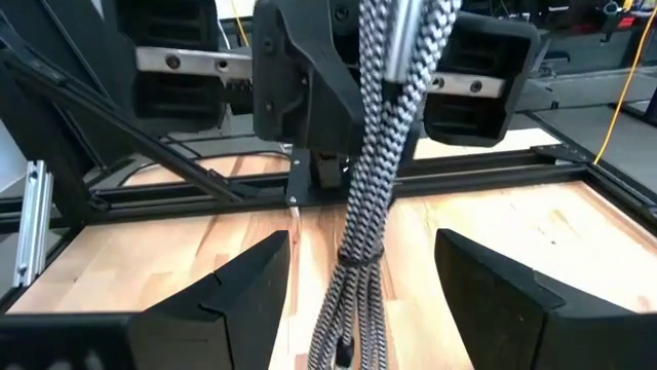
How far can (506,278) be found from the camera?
70 mm

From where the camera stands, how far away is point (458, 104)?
0.583 feet

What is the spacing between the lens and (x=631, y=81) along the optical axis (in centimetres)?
308.8

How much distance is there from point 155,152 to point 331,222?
24.1 cm

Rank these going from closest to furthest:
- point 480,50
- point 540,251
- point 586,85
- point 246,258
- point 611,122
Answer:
point 246,258 < point 480,50 < point 540,251 < point 611,122 < point 586,85

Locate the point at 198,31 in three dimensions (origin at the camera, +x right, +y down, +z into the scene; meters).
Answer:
(-0.055, -0.061, 0.132)

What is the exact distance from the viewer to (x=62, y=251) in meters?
0.432

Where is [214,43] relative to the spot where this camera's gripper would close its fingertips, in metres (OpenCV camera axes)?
(-0.061, -0.077, 0.027)

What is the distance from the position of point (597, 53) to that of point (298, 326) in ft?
12.383

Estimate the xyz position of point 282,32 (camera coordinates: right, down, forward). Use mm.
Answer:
(-19, -54, 119)

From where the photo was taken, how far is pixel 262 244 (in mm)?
92

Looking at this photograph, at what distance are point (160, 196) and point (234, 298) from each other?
1.655ft

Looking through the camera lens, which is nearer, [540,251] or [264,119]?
[264,119]

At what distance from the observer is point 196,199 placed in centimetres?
48.4

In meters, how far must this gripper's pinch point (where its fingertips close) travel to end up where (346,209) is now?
0.355

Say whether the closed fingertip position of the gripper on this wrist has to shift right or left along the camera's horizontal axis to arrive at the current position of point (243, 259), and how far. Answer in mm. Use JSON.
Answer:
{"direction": "left", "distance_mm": 33}

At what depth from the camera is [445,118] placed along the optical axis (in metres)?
0.179

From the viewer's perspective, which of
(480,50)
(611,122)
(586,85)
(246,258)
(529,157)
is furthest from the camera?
(586,85)

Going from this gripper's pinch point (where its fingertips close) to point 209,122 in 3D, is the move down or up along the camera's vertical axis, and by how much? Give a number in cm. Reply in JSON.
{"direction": "up", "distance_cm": 4.5}

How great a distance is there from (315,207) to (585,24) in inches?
82.80

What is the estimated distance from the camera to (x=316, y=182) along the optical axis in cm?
47.5

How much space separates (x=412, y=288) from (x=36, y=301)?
1.350ft

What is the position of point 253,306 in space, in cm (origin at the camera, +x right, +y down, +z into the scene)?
(-1.7, 2.6, 7.0)

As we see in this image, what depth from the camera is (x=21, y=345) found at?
34 mm

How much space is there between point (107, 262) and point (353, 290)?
0.429m

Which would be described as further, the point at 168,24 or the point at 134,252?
the point at 134,252

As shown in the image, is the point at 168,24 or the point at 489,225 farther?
the point at 489,225
